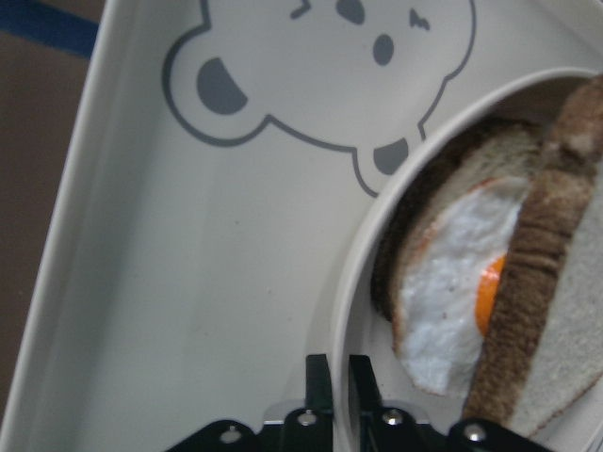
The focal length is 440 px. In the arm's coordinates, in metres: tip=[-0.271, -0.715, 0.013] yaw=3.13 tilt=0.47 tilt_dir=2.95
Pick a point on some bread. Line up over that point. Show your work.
Bread: pixel (541, 358)
Spot straight below the gripper: (315, 363)
Offset right in the image ≈ 0.060 m
Offset up in the image ≈ 0.012 m
Image right, in the arm's axes = (cos(yaw), sin(yaw)) = (cos(3.13), sin(3.13)) = (-1.000, 0.012)
Image up, in the arm's axes = (-sin(yaw), cos(yaw)) = (-0.012, -1.000)
Move = offset right * image right + offset up * image up = 0.060 * (-1.000, 0.012) + 0.012 * (-0.012, -1.000) = (-0.060, -0.011) m
Goal = tip + move = (-0.271, -0.715) + (-0.060, -0.011) = (-0.331, -0.726) m
Distance to move = sqrt((-0.060)^2 + (-0.011)^2) = 0.061 m
Already lined up (within 0.02 m)? 0.061 >= 0.02, so no
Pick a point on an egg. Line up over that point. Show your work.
Egg: pixel (448, 284)
Spot straight below the gripper: (315, 363)
Offset right in the image ≈ 0.043 m
Offset up in the image ≈ 0.033 m
Image right, in the arm's axes = (cos(yaw), sin(yaw)) = (cos(3.13), sin(3.13)) = (-1.000, 0.012)
Image up, in the arm's axes = (-sin(yaw), cos(yaw)) = (-0.012, -1.000)
Move = offset right * image right + offset up * image up = 0.043 * (-1.000, 0.012) + 0.033 * (-0.012, -1.000) = (-0.043, -0.032) m
Goal = tip + move = (-0.271, -0.715) + (-0.043, -0.032) = (-0.314, -0.747) m
Distance to move = sqrt((-0.043)^2 + (-0.032)^2) = 0.054 m
Already lined up (within 0.02 m)? 0.054 >= 0.02, so no
